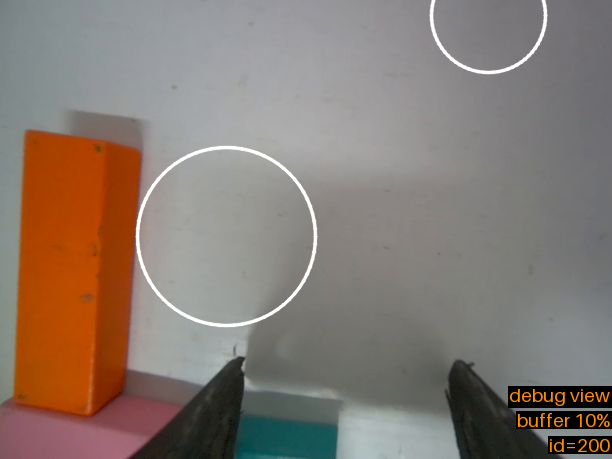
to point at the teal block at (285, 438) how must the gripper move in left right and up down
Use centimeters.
2.4 centimeters to the left and 1.6 centimeters down
